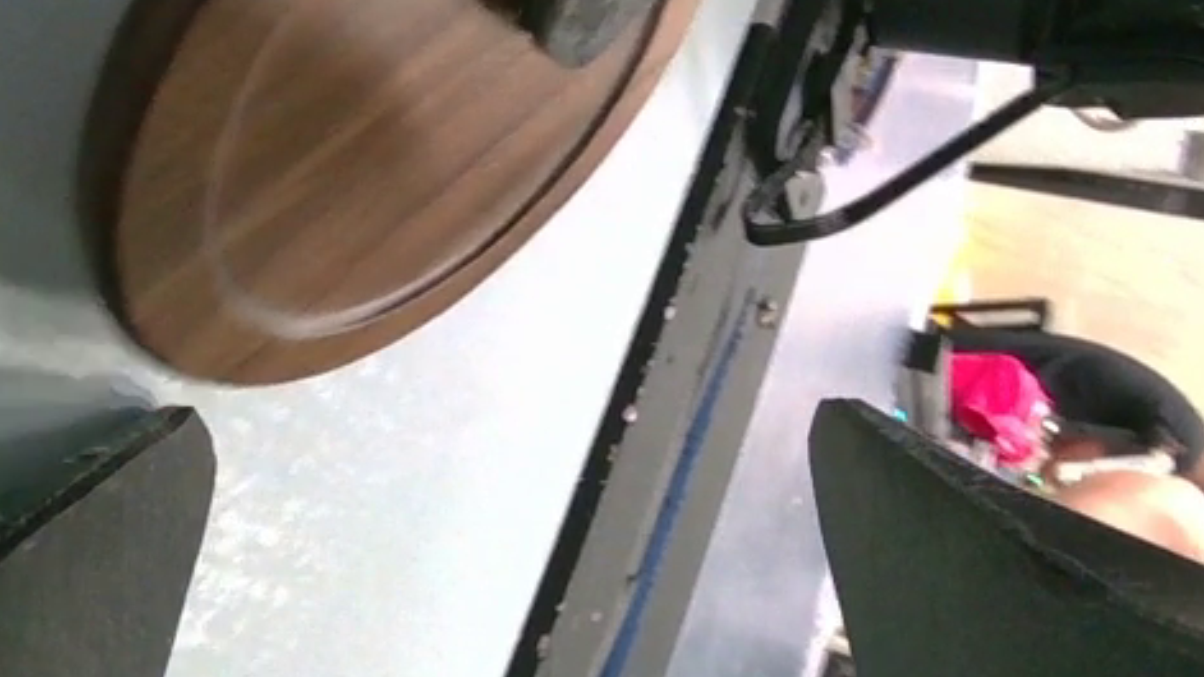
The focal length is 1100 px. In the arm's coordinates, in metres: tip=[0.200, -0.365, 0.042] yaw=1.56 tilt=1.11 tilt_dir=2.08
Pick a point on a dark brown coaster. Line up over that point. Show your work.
Dark brown coaster: pixel (343, 131)
Going straight down, the gripper lands at: (275, 361)
Offset right in the picture ≈ -0.021 m, ignoring height (the point only appears right of the landing spot because of the viewpoint)
Offset up in the picture ≈ 0.045 m
Picture right, in the arm's axes = (cos(yaw), sin(yaw)) = (cos(1.56), sin(1.56)) = (0.011, 1.000)
Picture up, in the arm's axes = (-sin(yaw), cos(yaw)) = (-1.000, 0.011)
Move = offset right × picture right + offset up × picture up = -0.021 × (0.011, 1.000) + 0.045 × (-1.000, 0.011) = (-0.045, -0.021) m
Target = tip + move = (0.200, -0.365) + (-0.045, -0.021) = (0.155, -0.386) m
Length of the move = √((-0.045)² + (-0.021)²) = 0.050 m
Already lined up (within 0.02 m)? 0.050 ≥ 0.02, so no
